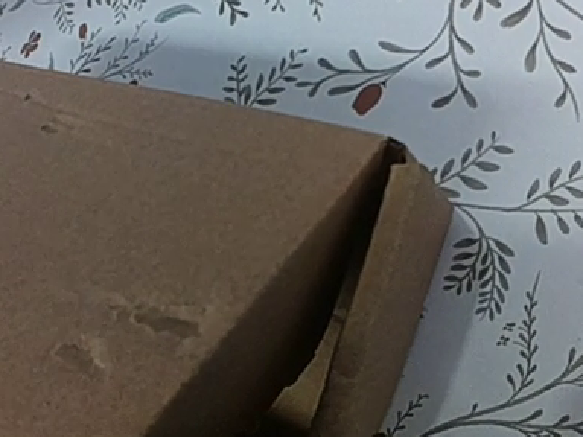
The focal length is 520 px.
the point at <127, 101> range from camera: 12.3 centimeters
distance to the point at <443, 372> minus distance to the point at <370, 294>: 4.4 centimeters
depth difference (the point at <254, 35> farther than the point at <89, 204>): 8.3 centimeters
